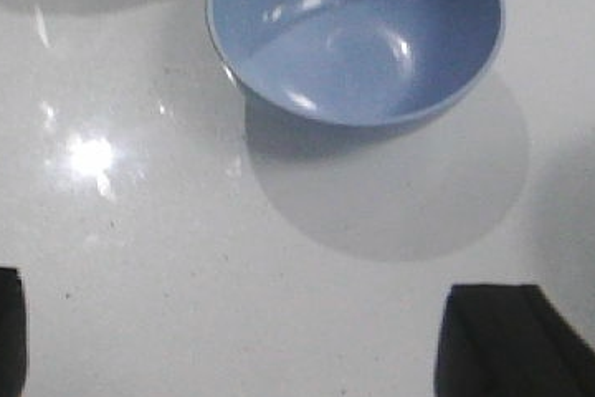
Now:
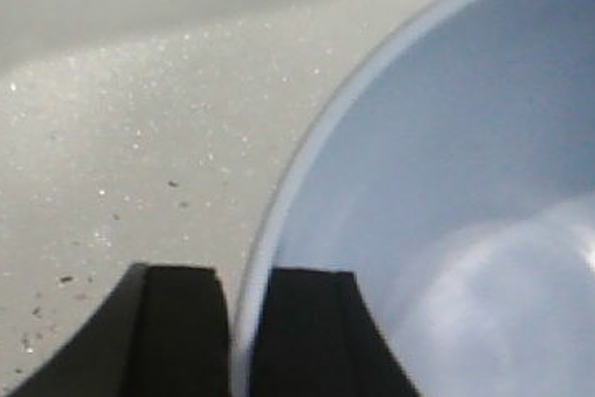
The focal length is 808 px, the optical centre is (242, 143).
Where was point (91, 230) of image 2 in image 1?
[173, 55]
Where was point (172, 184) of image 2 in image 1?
[207, 37]
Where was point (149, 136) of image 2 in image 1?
[197, 20]
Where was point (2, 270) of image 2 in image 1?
[135, 70]
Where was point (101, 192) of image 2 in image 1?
[177, 41]
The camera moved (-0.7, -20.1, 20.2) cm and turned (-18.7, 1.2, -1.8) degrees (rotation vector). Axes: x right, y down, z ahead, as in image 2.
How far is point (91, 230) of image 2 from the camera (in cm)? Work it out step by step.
In image 1: (173, 55)
Lens distortion: small
Corrected for the turn = (173, 55) rotated by (18.7, -1.2, 1.8) degrees = (156, -236)
Shift in y = -236 - 230 = -466 px
Pixels from centre = -236 - 143 = -379 px
Depth = (focal length * move down - pixels from centre * move ahead) / shift = (808 * (-20.1) - (-379) * 20.2) / (-466) = (-16240.8 - (-7655.8)) / (-466) = -8585 / (-466) = 18.4 cm
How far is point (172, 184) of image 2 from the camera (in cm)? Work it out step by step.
In image 1: (207, 37)
Lens distortion: small
Corrected for the turn = (207, 37) rotated by (18.7, -1.2, 1.8) degrees = (193, -256)
Shift in y = -256 - 184 = -440 px
Pixels from centre = -256 - 143 = -399 px
Depth = (focal length * move down - pixels from centre * move ahead) / shift = (808 * (-20.1) - (-399) * 20.2) / (-440) = (-16240.8 - (-8059.8)) / (-440) = -8181 / (-440) = 18.6 cm
